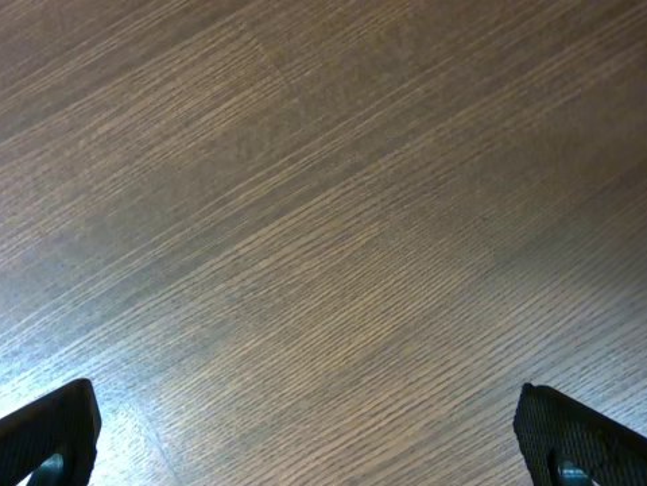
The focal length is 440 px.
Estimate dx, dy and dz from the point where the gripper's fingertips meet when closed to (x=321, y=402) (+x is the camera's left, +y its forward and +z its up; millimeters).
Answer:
(0, 142, -52)

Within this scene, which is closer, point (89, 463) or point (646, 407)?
point (89, 463)

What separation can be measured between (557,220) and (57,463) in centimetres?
24.6

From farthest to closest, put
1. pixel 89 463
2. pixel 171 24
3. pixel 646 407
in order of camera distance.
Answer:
pixel 171 24 → pixel 646 407 → pixel 89 463

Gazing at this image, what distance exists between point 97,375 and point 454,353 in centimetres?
19.7

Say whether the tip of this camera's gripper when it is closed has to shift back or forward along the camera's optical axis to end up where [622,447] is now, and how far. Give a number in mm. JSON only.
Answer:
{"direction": "back", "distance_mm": 29}

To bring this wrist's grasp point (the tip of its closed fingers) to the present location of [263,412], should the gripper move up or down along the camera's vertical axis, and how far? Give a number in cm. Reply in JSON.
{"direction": "down", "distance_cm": 5.7}

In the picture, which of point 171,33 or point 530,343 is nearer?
point 530,343

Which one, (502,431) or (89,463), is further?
(502,431)

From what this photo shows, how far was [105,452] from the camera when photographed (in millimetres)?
237

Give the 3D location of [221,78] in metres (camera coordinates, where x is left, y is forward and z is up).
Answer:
(0.059, 0.253, 0.096)

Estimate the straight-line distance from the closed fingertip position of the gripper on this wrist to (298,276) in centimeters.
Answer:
14.9

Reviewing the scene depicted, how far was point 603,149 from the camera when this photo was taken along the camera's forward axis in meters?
0.244

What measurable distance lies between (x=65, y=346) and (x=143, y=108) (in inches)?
5.61

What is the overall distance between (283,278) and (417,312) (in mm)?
75

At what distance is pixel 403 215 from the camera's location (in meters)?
0.244

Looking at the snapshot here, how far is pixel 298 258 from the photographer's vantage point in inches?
9.58

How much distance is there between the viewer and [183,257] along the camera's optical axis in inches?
9.65

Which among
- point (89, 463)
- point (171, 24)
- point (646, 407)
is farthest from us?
point (171, 24)

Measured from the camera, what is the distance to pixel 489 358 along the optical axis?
0.774 feet

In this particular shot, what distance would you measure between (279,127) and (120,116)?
0.308 feet

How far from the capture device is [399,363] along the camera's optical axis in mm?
237

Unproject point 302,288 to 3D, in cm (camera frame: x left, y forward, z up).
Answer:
(1.2, 24.2, -2.5)

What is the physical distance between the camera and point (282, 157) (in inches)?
9.78

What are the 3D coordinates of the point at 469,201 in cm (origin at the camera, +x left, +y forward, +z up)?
(-8.1, 24.3, 2.3)

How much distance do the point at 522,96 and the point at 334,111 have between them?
106 millimetres

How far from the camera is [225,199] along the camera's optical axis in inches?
9.73
